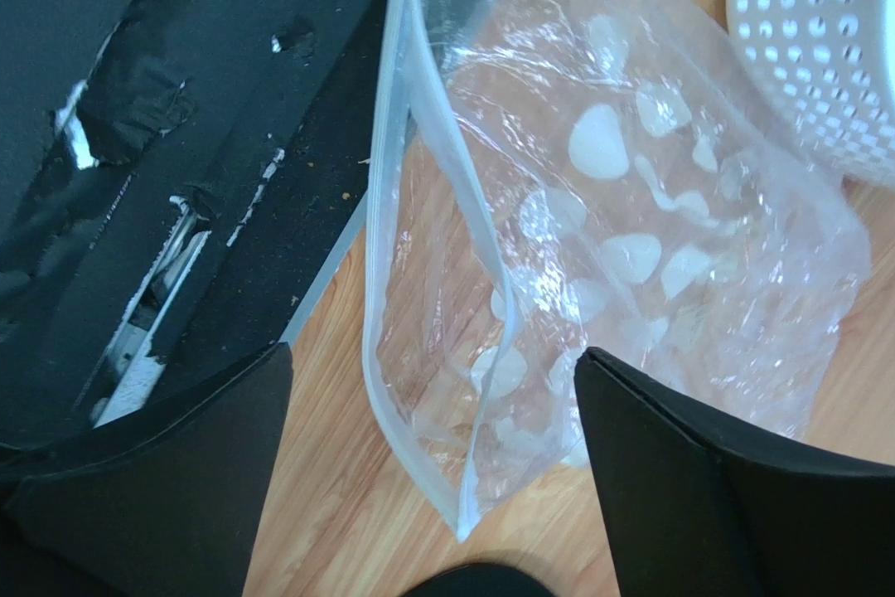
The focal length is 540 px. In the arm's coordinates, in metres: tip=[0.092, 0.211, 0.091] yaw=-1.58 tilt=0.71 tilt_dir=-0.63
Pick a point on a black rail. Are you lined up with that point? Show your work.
Black rail: at (95, 186)
Going straight down, the gripper lands at: (341, 281)
Gap right in the picture ≈ -0.079 m
Gap up in the picture ≈ 0.044 m
Picture right, in the arm's axes = (cos(yaw), sin(yaw)) = (cos(-1.58), sin(-1.58)) = (-0.009, -1.000)
Picture up, in the arm's axes = (-sin(yaw), cos(yaw)) = (1.000, -0.009)
Move = gap right × picture right + gap up × picture up = -0.079 × (-0.009, -1.000) + 0.044 × (1.000, -0.009) = (0.045, 0.079) m
New position = tip + move = (0.092, 0.211) + (0.045, 0.079) = (0.137, 0.290) m
Length of the move = √(0.045² + 0.079²) = 0.091 m
Lined up (within 0.02 m)? 0.091 ≥ 0.02, so no
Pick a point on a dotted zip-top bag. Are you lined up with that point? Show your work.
Dotted zip-top bag: at (606, 249)
Going straight down, the gripper lands at: (341, 281)
Gap right in the picture ≈ 0.135 m
Gap up in the picture ≈ 0.001 m
Picture right, in the arm's axes = (cos(yaw), sin(yaw)) = (cos(-1.58), sin(-1.58)) = (-0.009, -1.000)
Picture up, in the arm's axes = (-sin(yaw), cos(yaw)) = (1.000, -0.009)
Move = gap right × picture right + gap up × picture up = 0.135 × (-0.009, -1.000) + 0.001 × (1.000, -0.009) = (0.000, -0.135) m
New position = tip + move = (0.092, 0.211) + (0.000, -0.135) = (0.092, 0.076) m
Length of the move = √(0.000² + (-0.135)²) = 0.135 m
Lined up (within 0.02 m)? 0.135 ≥ 0.02, so no
